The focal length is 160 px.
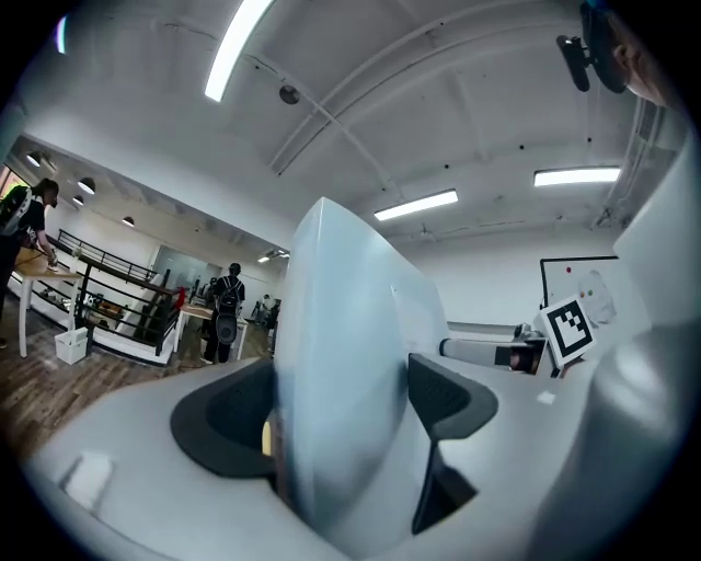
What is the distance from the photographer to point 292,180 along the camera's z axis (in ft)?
9.58

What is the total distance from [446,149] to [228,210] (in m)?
3.32

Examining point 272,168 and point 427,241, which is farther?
point 427,241

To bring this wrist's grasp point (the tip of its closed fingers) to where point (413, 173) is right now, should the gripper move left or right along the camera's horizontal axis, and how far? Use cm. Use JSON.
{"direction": "right", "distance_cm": 105.5}

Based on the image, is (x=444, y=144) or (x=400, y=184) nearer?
(x=444, y=144)

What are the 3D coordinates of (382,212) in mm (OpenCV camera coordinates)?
(547, -1033, 2441)

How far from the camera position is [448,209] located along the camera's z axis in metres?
2.76

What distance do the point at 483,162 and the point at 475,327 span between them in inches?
107.38

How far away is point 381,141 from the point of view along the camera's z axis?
1930mm

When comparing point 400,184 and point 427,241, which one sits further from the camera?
point 427,241

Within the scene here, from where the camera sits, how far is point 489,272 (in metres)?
2.56

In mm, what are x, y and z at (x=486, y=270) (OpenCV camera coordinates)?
(2643, -154, 2594)

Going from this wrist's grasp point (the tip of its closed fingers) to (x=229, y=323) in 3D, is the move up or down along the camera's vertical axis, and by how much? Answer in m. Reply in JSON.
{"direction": "down", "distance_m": 0.656}

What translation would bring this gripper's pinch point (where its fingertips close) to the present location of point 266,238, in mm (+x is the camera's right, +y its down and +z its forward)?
(-1376, -729, 2484)

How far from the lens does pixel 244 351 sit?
3.35 meters

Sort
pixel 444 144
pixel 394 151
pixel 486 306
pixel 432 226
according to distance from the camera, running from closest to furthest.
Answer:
pixel 444 144 → pixel 394 151 → pixel 486 306 → pixel 432 226

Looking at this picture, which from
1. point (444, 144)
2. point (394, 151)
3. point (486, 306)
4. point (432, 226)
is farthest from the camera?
point (432, 226)

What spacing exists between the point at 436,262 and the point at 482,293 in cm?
113.7

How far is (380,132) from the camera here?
1782mm

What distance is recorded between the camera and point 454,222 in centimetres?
301.7

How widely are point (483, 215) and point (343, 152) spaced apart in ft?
9.23

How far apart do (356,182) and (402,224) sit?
1431mm

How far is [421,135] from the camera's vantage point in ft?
5.49

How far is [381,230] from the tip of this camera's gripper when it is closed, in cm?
416.8

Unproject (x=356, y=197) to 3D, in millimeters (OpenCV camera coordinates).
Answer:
(182, -1659, 3200)

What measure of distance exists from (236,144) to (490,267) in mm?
5126

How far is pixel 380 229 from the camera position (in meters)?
3.99
